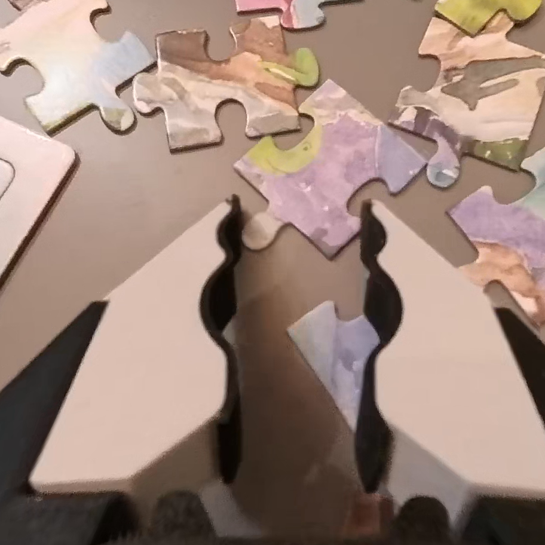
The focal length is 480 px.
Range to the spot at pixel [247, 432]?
Roughly 14.2 centimetres from the viewpoint.
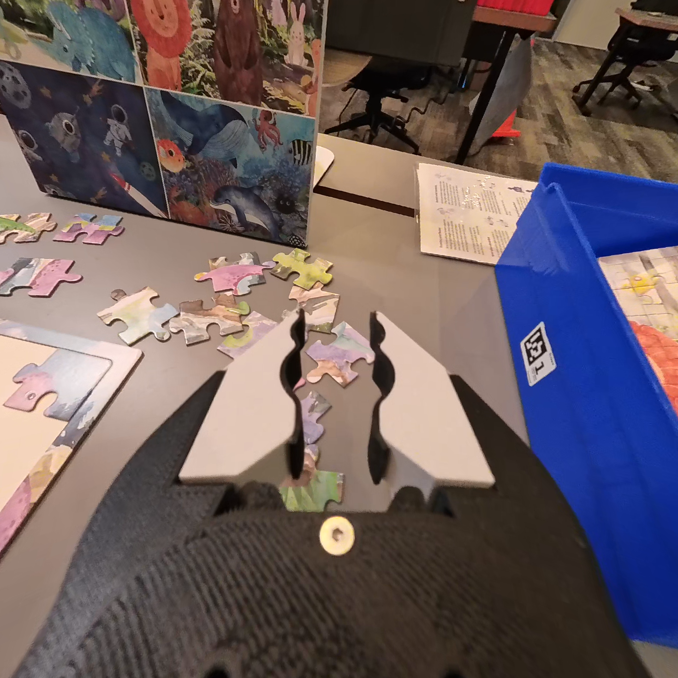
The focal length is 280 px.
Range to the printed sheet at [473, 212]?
Roughly 37.2 centimetres from the viewpoint.
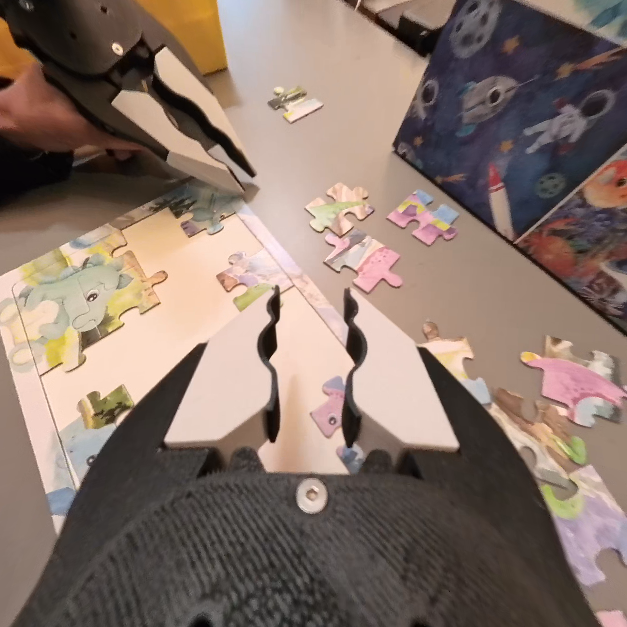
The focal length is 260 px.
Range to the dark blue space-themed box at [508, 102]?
Roughly 18.7 centimetres from the viewpoint.
